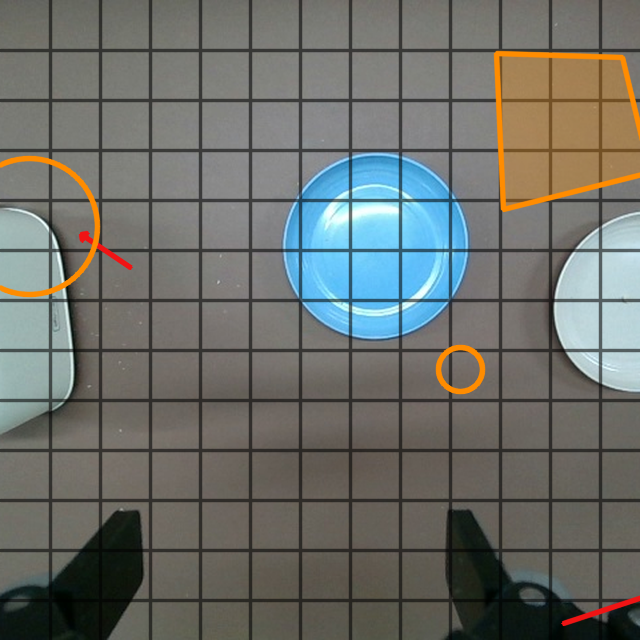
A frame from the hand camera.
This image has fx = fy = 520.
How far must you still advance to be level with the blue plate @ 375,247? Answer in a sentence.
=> In the gripper's forward direction, the gap from the tips to the blue plate @ 375,247 measures 41.7 cm.
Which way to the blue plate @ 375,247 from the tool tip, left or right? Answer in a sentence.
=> Relative to the gripper, the blue plate @ 375,247 is on the right.
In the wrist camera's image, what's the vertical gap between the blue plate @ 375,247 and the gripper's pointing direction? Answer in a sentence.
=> In tool coordinates, the vertical delta from the gripper's pointing axis to the blue plate @ 375,247 is 11.2 cm up.
